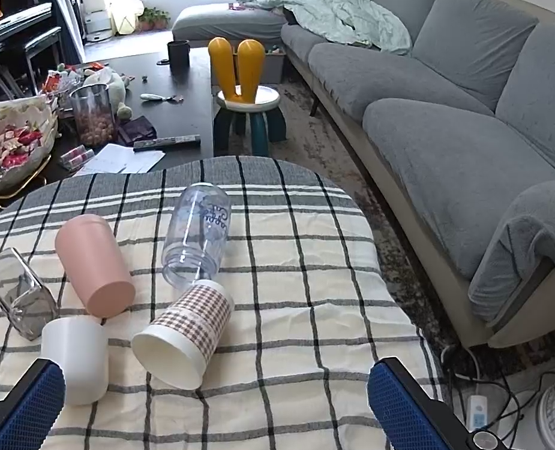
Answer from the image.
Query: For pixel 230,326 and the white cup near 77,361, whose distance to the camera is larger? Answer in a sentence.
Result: Between the white cup near 77,361 and pixel 230,326, the one that lies farther from the camera is pixel 230,326.
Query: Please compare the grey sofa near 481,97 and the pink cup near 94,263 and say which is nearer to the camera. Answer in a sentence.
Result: In this photo, of the grey sofa near 481,97 and the pink cup near 94,263, the one closer to the camera is the pink cup.
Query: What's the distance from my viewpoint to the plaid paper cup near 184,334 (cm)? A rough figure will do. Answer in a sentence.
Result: The z-distance from the camera to the plaid paper cup near 184,334 is 29 cm.
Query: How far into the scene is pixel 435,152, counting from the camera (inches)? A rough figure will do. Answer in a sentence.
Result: The depth of pixel 435,152 is 35 in.
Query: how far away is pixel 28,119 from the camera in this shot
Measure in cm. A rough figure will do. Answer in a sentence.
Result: The depth of pixel 28,119 is 72 cm.
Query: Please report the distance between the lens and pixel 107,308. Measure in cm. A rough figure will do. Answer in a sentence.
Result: Along the camera's viewing axis, pixel 107,308 is 36 cm out.
